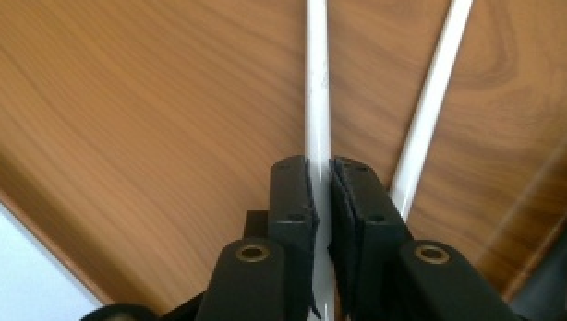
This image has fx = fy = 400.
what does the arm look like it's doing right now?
It seems to be gripping a long, thin rod over a table.

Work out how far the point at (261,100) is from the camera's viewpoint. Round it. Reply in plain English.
The point at (261,100) is at a depth of 13 cm.

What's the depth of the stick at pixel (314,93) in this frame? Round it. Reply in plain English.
Judging by eye, the stick at pixel (314,93) is 12 cm from the camera.

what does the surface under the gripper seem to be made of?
Wood or wood-look laminate

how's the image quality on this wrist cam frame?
It's a bit soft and low-res, but lit well enough to make things out.

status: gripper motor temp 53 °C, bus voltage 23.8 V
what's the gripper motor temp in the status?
53 °C

